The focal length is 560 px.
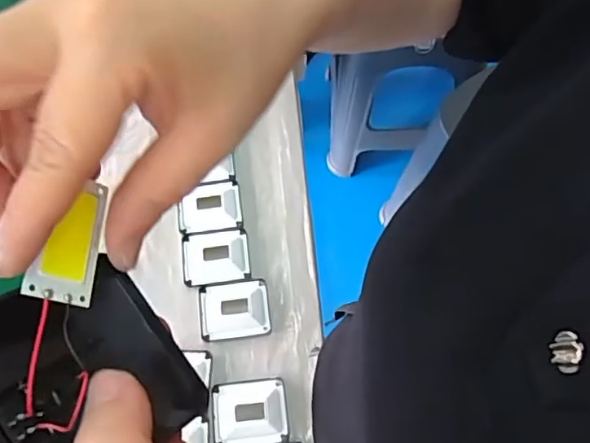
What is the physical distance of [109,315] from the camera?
0.211m

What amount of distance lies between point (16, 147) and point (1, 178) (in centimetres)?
1.6

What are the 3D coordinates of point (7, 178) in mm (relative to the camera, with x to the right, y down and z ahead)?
(-87, -13, 169)

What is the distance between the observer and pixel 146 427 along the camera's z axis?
0.488ft

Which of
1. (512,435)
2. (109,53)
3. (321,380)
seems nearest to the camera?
(109,53)

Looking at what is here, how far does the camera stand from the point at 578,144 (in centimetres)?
21.5

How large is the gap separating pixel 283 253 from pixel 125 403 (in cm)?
53.6

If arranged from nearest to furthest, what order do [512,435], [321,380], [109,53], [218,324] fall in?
[109,53]
[512,435]
[321,380]
[218,324]

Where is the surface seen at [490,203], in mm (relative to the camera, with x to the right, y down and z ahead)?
(85, -8, 242)

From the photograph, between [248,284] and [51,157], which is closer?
[51,157]

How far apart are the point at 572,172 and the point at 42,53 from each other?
0.188 metres

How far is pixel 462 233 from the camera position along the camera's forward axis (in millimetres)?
253

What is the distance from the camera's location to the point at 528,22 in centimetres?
26.0

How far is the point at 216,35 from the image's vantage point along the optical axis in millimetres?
167

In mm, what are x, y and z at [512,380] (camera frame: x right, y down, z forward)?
(83, 61, 214)

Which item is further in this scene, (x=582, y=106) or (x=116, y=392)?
(x=582, y=106)

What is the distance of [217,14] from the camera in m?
0.168

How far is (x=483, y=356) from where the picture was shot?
9.01 inches

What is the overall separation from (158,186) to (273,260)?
50.6 centimetres

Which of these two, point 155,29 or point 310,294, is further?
point 310,294

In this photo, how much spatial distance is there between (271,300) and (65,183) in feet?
1.701

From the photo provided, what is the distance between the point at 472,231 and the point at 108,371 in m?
0.162

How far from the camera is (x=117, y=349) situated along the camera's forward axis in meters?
0.206
